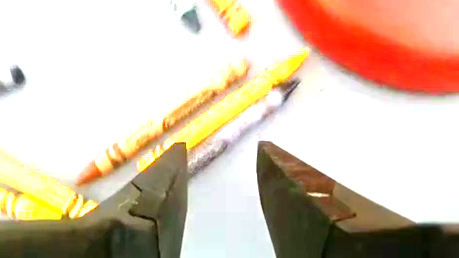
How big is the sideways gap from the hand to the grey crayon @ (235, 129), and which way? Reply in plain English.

0.7 cm right or so.

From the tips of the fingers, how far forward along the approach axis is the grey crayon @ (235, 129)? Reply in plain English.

Estimated 3.2 cm.

